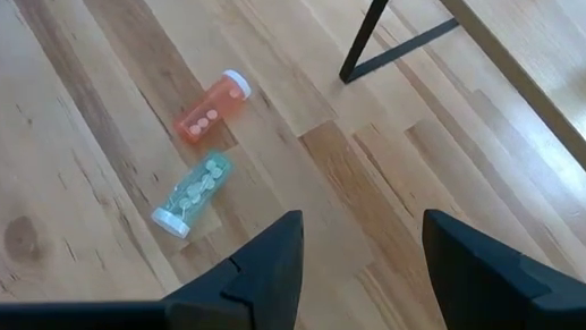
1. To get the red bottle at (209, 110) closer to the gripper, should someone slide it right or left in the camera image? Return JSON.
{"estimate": "right"}
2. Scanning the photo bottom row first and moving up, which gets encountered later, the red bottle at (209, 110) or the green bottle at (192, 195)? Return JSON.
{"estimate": "the red bottle"}
